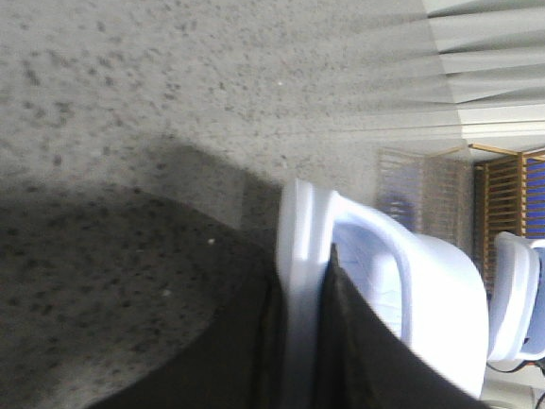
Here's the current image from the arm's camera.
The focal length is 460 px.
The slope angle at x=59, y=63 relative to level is 0°.
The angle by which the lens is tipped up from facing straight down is 62°.
